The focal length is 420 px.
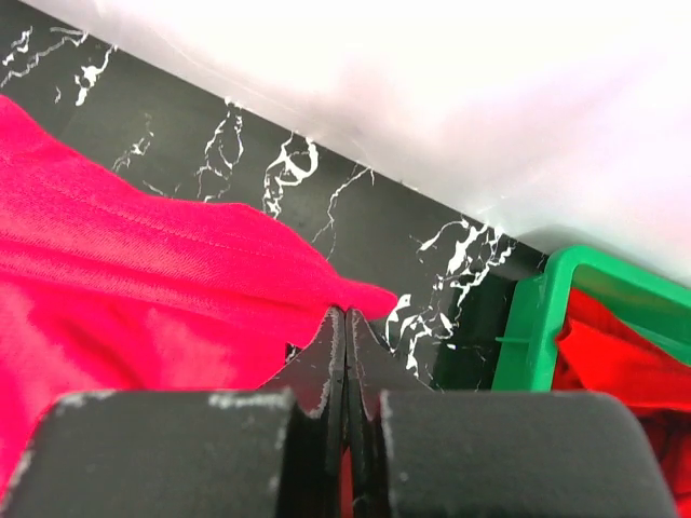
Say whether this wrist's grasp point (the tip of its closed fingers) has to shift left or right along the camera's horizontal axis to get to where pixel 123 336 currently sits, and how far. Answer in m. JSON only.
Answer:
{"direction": "left", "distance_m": 0.110}

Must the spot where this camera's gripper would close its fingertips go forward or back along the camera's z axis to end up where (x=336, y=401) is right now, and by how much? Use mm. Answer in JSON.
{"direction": "back", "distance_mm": 73}

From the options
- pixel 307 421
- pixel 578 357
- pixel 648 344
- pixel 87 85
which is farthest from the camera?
pixel 648 344

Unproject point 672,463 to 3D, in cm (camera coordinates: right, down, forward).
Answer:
(17.6, 10.9, 22.9)

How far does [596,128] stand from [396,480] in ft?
0.627

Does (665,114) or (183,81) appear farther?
(183,81)

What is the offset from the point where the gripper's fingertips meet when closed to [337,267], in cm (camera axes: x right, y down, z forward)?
(-0.6, -1.7, 12.6)

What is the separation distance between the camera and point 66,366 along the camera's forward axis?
0.641ft

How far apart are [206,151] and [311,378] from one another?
0.217 metres

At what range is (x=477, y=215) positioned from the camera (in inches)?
11.70

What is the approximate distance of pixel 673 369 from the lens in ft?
0.802

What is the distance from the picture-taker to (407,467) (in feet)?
0.100

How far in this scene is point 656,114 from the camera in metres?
0.157

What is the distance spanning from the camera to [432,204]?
0.977 ft

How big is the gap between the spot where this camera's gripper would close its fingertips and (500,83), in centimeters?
11.6

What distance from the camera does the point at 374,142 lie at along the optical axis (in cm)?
25.8

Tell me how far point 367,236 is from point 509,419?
252 mm

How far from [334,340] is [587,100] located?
0.139 meters

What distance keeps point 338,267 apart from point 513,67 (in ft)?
0.506

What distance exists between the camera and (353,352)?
102 millimetres

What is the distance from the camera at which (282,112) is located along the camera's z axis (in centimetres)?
26.6

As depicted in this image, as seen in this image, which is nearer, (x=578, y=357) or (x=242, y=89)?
(x=578, y=357)

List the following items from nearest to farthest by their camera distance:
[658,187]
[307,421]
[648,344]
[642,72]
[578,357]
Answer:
1. [307,421]
2. [642,72]
3. [658,187]
4. [578,357]
5. [648,344]

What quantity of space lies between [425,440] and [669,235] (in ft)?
0.869

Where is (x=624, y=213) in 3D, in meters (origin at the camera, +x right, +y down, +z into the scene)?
(0.149, -0.028, 0.228)

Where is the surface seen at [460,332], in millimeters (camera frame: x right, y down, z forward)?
(76, 47, 289)

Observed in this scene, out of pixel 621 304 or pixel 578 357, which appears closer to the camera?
pixel 578 357
